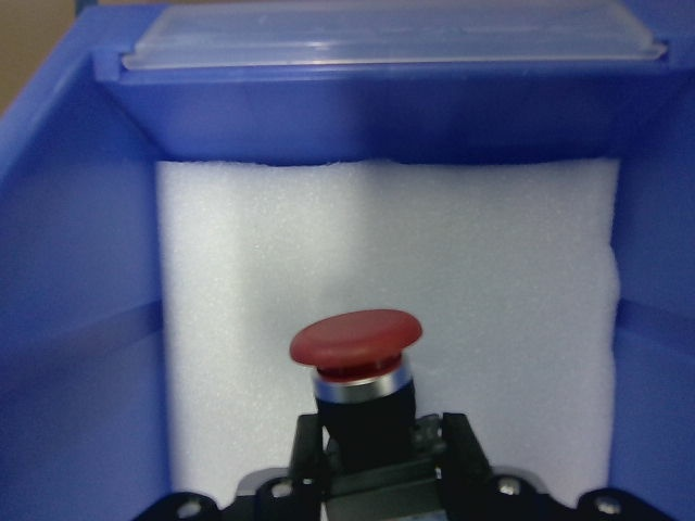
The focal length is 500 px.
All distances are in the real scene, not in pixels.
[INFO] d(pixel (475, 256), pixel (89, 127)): 135mm
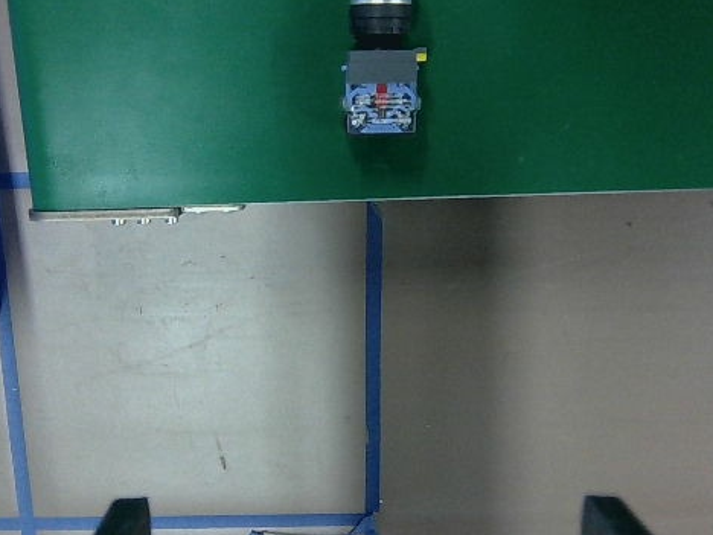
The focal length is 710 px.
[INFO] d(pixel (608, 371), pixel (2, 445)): 409mm
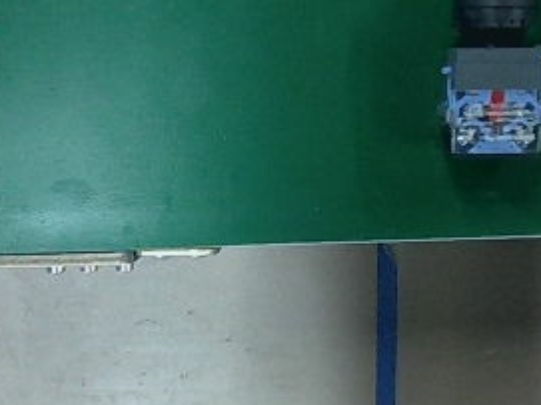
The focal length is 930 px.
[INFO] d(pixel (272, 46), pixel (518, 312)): 183mm
